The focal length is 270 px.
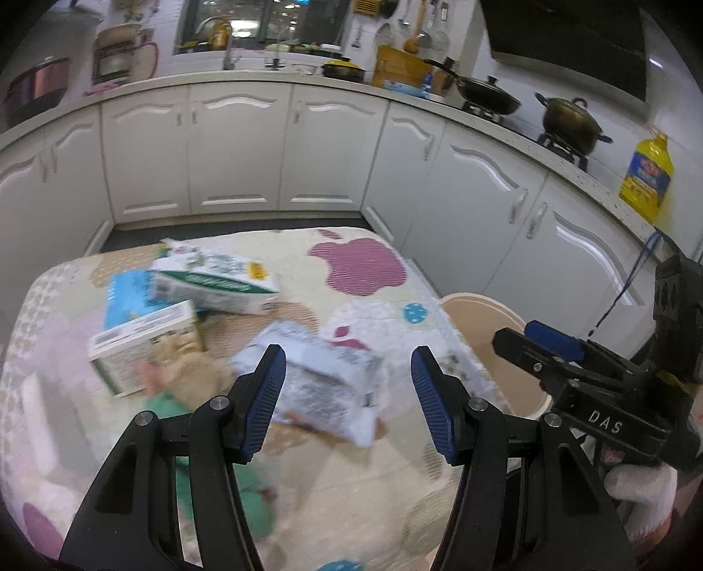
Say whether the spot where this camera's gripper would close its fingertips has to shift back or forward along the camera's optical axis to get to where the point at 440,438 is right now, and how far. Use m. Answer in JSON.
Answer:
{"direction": "back", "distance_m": 0.056}

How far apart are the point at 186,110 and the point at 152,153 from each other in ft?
0.828

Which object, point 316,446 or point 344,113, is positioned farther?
point 344,113

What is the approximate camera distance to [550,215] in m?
0.510

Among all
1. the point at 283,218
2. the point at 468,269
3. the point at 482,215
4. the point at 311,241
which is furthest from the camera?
the point at 283,218

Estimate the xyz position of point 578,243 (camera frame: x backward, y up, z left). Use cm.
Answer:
(-44.8, 10.3, -52.9)

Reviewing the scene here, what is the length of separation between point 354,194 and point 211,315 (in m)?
1.300

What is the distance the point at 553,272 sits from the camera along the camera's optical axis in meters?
0.523

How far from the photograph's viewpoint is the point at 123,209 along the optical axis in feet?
3.191

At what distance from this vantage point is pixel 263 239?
358mm

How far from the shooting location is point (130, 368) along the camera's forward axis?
15.4 cm

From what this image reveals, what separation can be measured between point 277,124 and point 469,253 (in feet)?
3.147

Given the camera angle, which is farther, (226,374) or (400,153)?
(400,153)

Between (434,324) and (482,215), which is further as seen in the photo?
(482,215)

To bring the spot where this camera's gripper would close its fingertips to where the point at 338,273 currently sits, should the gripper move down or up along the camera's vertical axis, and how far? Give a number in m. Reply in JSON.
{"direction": "up", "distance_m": 0.053}

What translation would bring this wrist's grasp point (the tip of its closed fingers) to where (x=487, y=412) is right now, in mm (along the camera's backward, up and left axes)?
(60, -4, -44)

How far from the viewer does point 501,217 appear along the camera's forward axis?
659mm

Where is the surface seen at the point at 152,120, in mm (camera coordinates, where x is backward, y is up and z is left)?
(-762, 718, 841)

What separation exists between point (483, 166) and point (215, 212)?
1190 millimetres

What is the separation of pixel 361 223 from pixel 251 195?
2.007ft

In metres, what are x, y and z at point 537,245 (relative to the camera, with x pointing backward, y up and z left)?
(-0.561, 0.108, -0.481)

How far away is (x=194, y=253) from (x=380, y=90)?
123.2cm

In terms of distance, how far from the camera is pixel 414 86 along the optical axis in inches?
47.00

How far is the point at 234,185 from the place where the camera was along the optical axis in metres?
1.158

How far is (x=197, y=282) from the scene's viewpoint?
0.203m

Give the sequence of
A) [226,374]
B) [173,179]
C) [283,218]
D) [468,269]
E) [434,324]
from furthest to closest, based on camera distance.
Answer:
[283,218]
[173,179]
[468,269]
[434,324]
[226,374]

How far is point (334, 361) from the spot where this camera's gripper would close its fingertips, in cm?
6.9
